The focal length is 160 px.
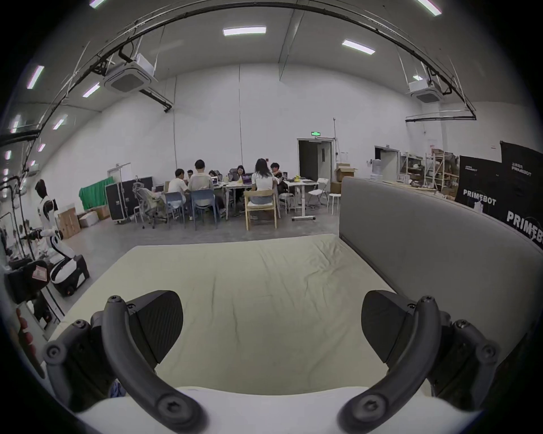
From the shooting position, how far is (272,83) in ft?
15.609

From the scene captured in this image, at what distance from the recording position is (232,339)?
498mm

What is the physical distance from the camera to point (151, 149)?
194.51 inches

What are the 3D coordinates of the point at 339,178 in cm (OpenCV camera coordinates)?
(261.2, -150.8, 572.7)

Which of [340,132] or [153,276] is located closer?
[153,276]

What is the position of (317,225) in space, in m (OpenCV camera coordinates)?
(0.871, 0.162, 2.974)

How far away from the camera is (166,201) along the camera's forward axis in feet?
9.975

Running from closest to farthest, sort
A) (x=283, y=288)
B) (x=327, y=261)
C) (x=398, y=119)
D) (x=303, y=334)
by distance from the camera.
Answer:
(x=303, y=334), (x=283, y=288), (x=327, y=261), (x=398, y=119)

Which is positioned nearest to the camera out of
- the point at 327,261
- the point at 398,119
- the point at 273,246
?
the point at 327,261

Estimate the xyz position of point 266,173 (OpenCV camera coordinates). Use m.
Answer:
(-0.083, -0.786, 2.805)

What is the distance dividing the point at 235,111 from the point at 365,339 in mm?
6514

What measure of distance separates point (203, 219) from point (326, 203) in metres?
3.491

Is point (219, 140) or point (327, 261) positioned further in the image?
point (219, 140)

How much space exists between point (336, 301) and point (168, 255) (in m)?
1.234

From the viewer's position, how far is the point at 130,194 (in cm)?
387.8

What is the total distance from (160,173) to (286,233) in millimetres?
5715

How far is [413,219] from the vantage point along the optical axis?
20.28 inches

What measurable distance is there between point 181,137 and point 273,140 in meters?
3.510

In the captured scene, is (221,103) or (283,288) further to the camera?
(221,103)

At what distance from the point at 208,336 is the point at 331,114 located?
7.233 m

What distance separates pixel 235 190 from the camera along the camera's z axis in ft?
13.503

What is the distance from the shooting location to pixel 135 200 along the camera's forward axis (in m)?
4.174

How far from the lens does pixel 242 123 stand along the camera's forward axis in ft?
16.943
